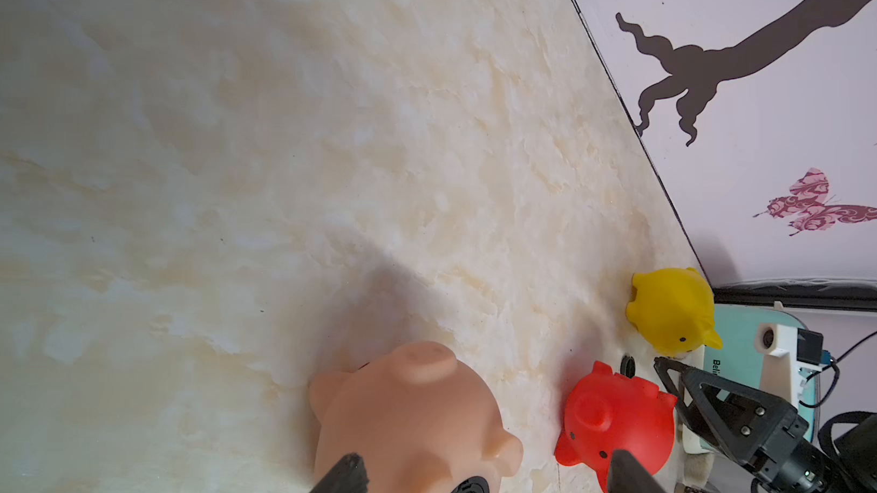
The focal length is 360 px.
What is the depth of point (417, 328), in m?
0.278
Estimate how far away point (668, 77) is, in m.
0.534
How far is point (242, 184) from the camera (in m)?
0.199
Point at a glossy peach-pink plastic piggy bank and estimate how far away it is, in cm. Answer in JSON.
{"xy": [412, 411], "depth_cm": 17.1}
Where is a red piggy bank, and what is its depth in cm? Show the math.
Pixel: (617, 409)
Opposite edges: (592, 469), (647, 380)
Size in the image = √((647 − 592)² + (469 − 380)²) = 105 px
Actual size ≈ 10.1 cm
Depth = focal length × actual size ÷ size in the image = 360 × 10.1 ÷ 105 = 34.6 cm
